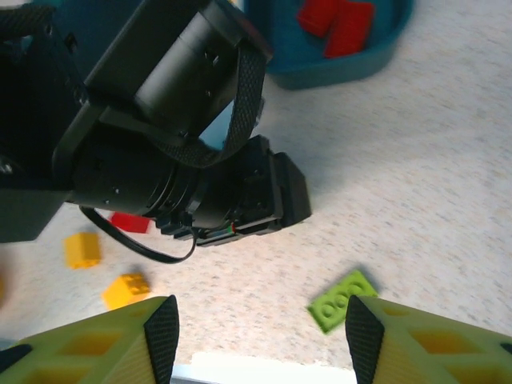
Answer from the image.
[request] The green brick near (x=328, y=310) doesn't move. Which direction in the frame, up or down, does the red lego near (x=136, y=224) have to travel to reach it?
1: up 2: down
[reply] 2: down
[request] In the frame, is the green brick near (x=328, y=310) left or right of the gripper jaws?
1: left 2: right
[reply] 2: right
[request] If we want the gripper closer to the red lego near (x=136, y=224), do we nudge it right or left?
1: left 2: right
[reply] 1: left
